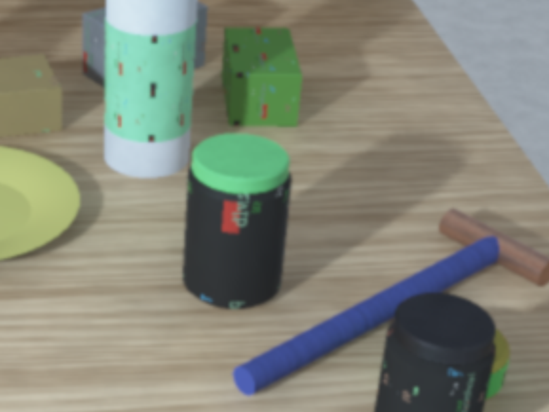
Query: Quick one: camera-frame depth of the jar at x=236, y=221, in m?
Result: I'd estimate 1.03 meters.
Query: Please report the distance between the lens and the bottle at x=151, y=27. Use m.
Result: Its depth is about 1.18 meters.
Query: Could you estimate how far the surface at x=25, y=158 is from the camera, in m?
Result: Depth: 1.25 meters.
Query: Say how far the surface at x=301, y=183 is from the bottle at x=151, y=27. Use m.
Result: It comes to 0.23 meters.
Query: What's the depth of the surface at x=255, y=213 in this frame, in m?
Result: Somewhere near 1.03 meters.
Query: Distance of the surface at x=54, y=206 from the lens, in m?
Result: The depth is 1.18 meters.
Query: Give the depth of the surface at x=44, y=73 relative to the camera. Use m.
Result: Close to 1.34 meters.
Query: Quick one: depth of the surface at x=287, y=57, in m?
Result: Depth: 1.39 meters.
